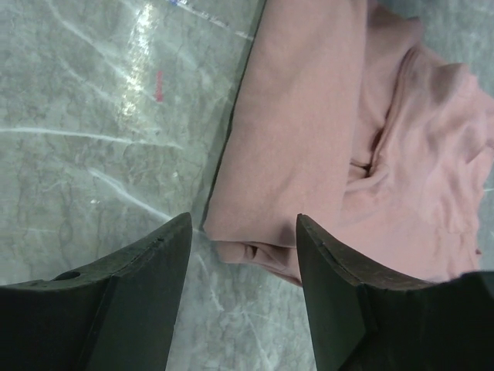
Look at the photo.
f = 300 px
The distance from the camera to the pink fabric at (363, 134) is 24.8cm.
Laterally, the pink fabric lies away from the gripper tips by 9.5cm right.
